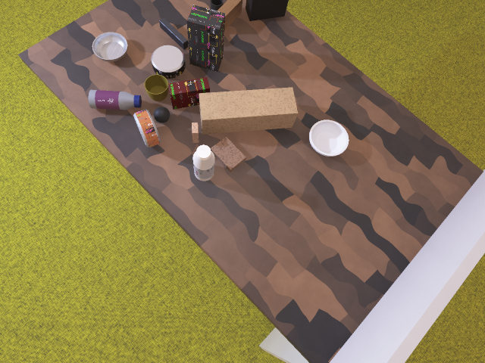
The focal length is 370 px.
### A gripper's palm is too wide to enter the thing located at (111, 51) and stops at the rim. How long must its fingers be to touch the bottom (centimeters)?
2

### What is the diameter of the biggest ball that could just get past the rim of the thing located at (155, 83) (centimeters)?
5

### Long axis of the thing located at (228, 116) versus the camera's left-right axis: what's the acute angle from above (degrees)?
8

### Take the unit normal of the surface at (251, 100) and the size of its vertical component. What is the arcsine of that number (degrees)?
90

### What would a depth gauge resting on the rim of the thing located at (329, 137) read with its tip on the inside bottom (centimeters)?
2

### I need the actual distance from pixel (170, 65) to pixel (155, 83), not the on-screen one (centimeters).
6

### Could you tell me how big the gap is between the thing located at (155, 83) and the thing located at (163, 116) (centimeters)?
3

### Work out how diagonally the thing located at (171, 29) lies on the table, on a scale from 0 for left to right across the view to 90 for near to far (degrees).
46

